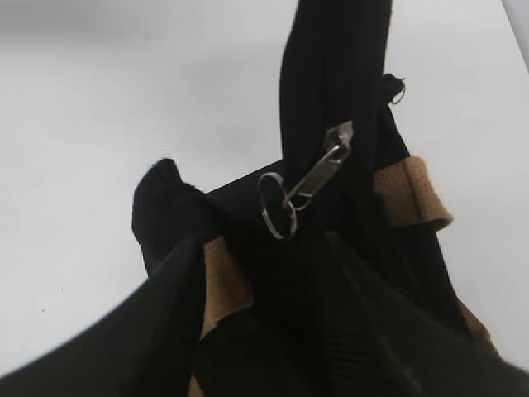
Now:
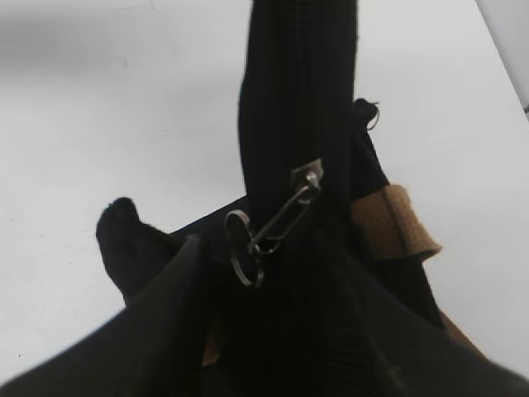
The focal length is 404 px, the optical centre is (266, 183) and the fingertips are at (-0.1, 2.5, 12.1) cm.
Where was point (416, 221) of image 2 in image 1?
[431, 190]
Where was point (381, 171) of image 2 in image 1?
[403, 143]
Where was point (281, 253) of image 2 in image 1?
[309, 211]
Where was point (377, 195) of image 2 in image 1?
[397, 166]
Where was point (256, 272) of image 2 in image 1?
[290, 226]
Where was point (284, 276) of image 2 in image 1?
[310, 233]
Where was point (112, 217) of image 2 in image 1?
[159, 177]
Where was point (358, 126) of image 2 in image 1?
[385, 99]
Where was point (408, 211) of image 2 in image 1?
[425, 181]
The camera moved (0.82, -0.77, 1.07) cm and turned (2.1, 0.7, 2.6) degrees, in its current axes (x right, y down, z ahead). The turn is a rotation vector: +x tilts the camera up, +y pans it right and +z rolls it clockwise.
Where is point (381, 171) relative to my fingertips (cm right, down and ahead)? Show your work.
Same point in image 1: (403, 143)
Lens distortion: small
With the camera's turn undone = (403, 143) rotated by (-2.1, -0.7, -2.6) degrees = (395, 152)
Parallax in y = 152 - 171 = -19 px
Pixels from centre = 152 - 183 = -31 px
Depth = (focal length · move down - pixels from centre · move ahead) / parallax = (404 · (-0.77) - (-31) · 1.07) / (-19) = (-311.08 - (-33.17)) / (-19) = -277.91 / (-19) = 14.6 cm
Right of the camera = (x - centre x) · depth / focal length = (381 - 266) · 14.6 / 404 = 4.2 cm
Down from the camera = (y - centre y) · depth / focal length = (171 - 183) · 14.6 / 404 = -0.4 cm
From the fingertips = (right, down, depth) - fingertips = (4.2, -0.4, 14.6) - (-0.1, 2.5, 12.1) = (4.3, -2.9, 2.5) cm
If I closed now, would that point be between the fingertips? no
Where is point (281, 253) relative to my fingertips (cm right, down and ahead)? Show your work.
Same point in image 1: (309, 211)
Lens distortion: small
With the camera's turn undone = (309, 211) rotated by (-2.1, -0.7, -2.6) degrees = (306, 224)
Parallax in y = 224 - 253 = -29 px
Pixels from centre = 224 - 183 = 41 px
Depth = (focal length · move down - pixels from centre · move ahead) / parallax = (404 · (-0.77) - 41 · 1.07) / (-29) = (-311.08 - 43.87) / (-29) = -354.95 / (-29) = 12.2 cm
Right of the camera = (x - centre x) · depth / focal length = (281 - 266) · 12.2 / 404 = 0.5 cm
Down from the camera = (y - centre y) · depth / focal length = (253 - 183) · 12.2 / 404 = 2.1 cm
From the fingertips = (right, down, depth) - fingertips = (0.5, 2.1, 12.2) - (-0.1, 2.5, 12.1) = (0.6, -0.4, 0.1) cm
If I closed now, would that point be between the fingertips? yes
